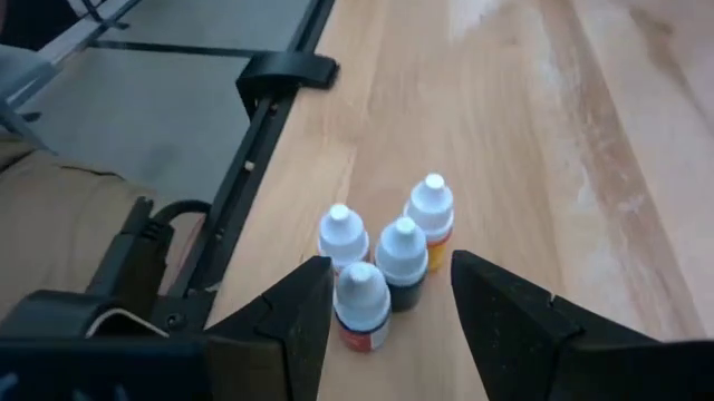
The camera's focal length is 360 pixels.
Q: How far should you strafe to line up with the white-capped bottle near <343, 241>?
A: 0.015 metres to the left
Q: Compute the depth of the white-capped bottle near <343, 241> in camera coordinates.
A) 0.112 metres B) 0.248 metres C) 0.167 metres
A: A
